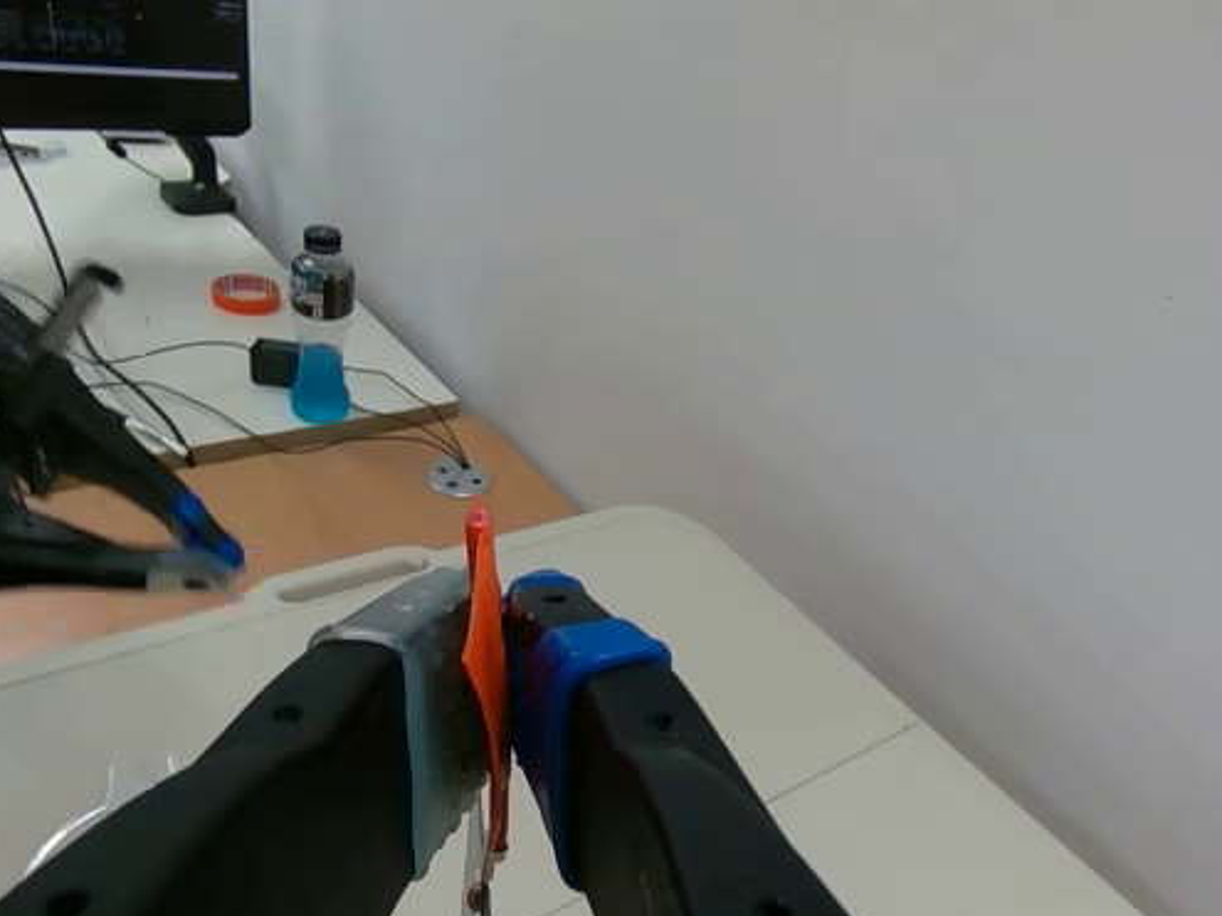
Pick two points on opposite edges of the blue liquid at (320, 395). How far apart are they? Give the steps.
Actual size ≈ 9.1 cm
Edges: (320, 344), (320, 423)
Size in pixels = 423 − 344 = 79 px
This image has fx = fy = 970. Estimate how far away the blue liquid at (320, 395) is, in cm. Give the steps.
Distance from the camera = focal length × actual size ÷ size in pixels = 970 × 9.1 ÷ 79 = 111.7 cm
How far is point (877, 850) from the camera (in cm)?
54.4
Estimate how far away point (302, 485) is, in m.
1.048
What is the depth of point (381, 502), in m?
1.051
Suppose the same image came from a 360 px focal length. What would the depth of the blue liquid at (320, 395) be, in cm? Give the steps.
Distance from the camera = focal length × actual size ÷ size in pixels = 360 × 9.1 ÷ 79 = 41.5 cm
